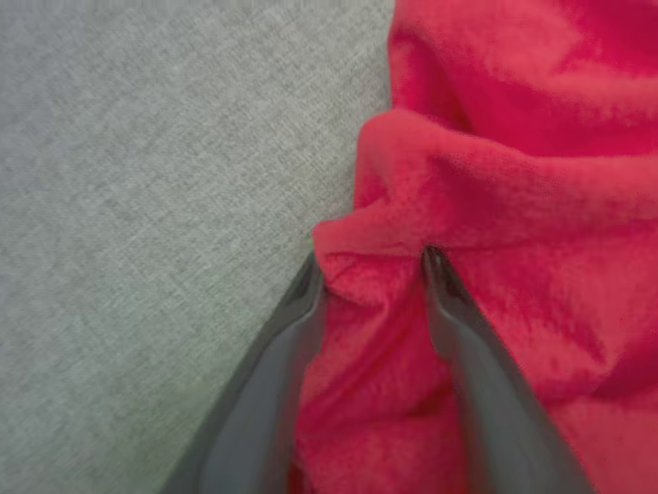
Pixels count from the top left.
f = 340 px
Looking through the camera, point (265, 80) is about 10.0 cm away.
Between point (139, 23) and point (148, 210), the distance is 5.9 cm.
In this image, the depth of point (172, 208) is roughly 9.9 cm.
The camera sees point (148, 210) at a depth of 9.9 cm.
